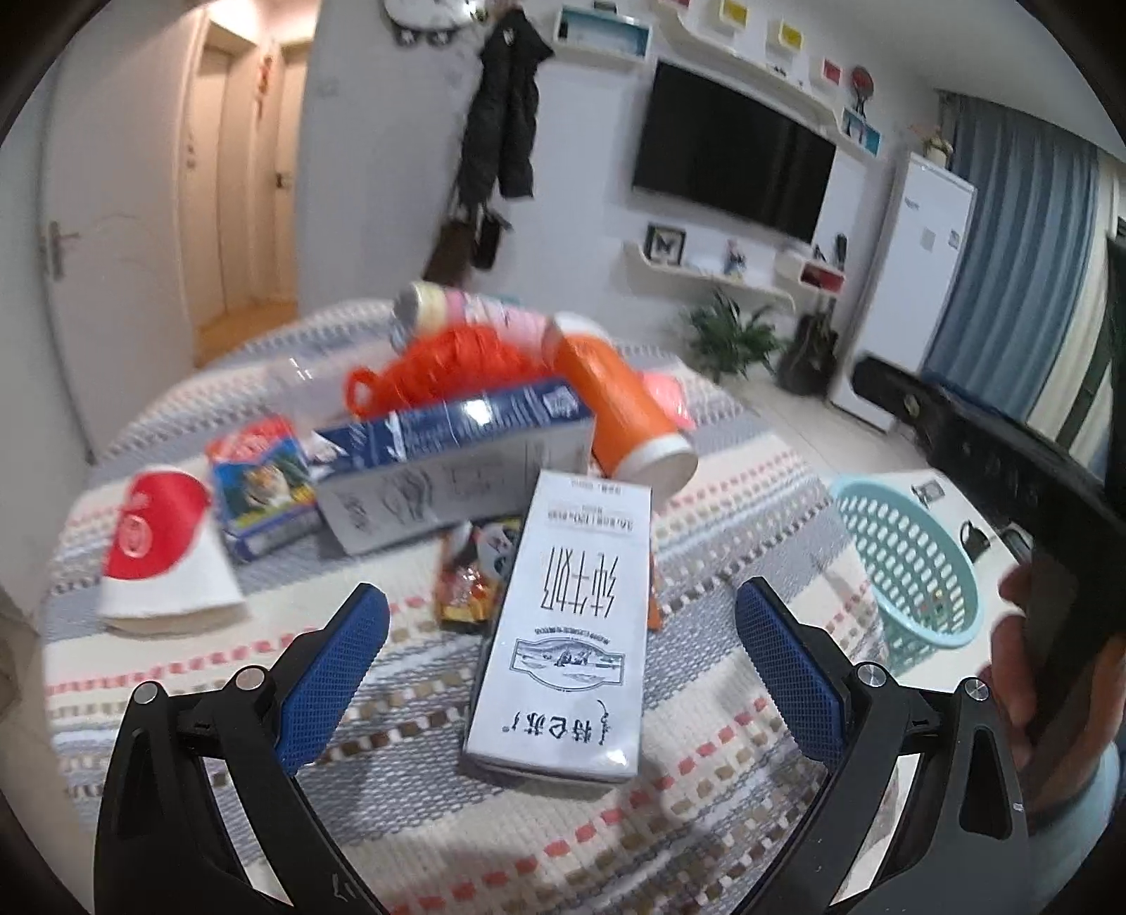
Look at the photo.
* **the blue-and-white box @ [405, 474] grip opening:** 6.4 centimetres
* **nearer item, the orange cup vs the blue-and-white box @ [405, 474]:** the blue-and-white box
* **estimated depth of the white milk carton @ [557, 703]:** 12.5 centimetres
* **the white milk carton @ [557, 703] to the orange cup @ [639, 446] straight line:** 15.3 centimetres
